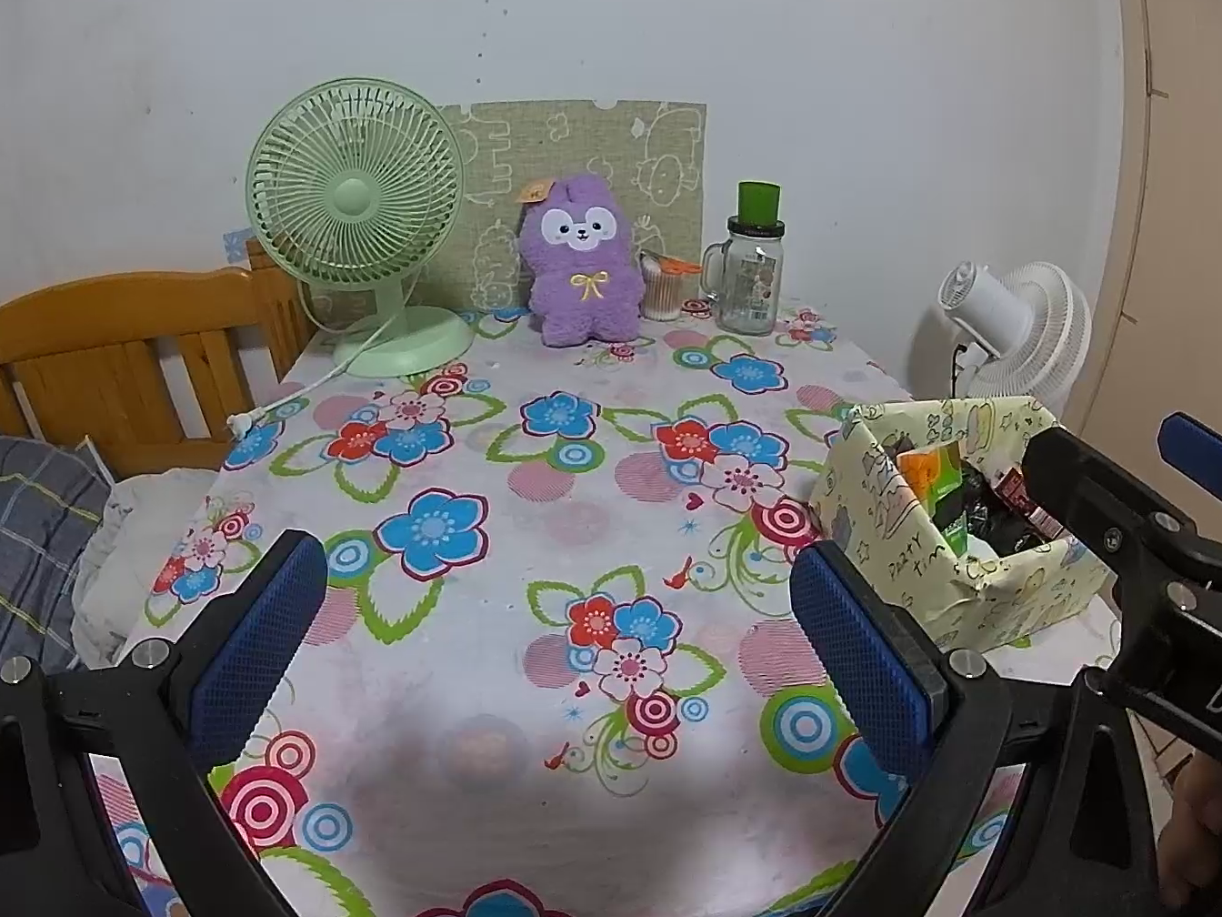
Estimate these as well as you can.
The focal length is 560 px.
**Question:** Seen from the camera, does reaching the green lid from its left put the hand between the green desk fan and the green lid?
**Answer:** yes

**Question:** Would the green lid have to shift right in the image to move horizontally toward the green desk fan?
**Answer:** no

